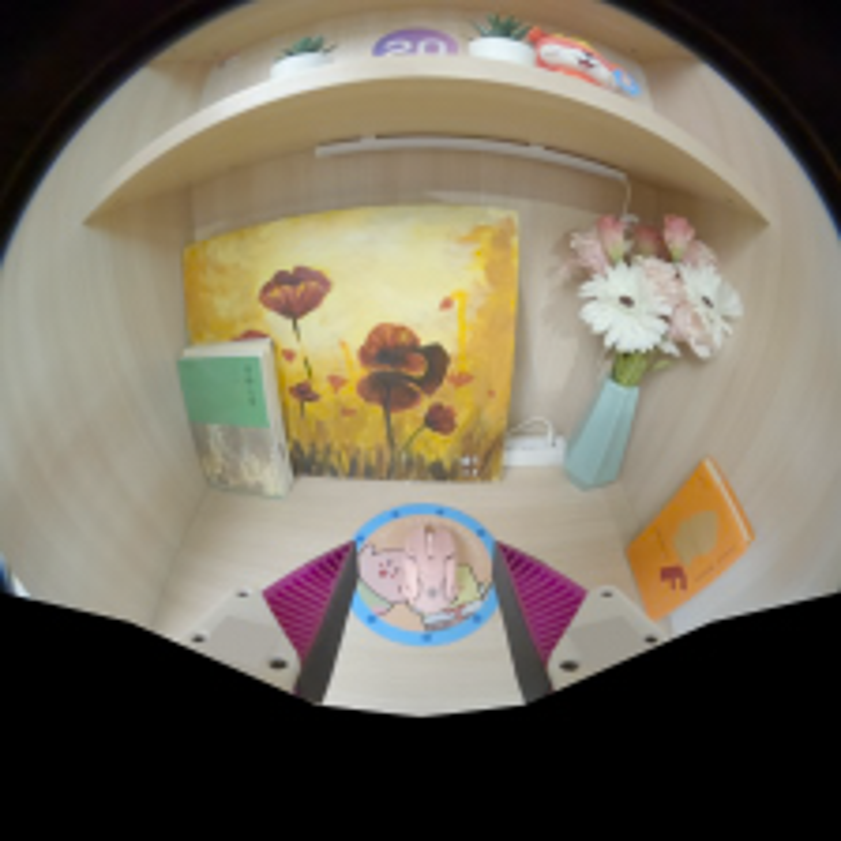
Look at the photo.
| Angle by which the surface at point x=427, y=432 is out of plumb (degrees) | 12 deg |
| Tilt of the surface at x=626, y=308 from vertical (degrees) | 56 deg |
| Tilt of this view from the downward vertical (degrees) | 52 deg |
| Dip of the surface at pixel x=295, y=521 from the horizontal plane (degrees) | 0 deg |
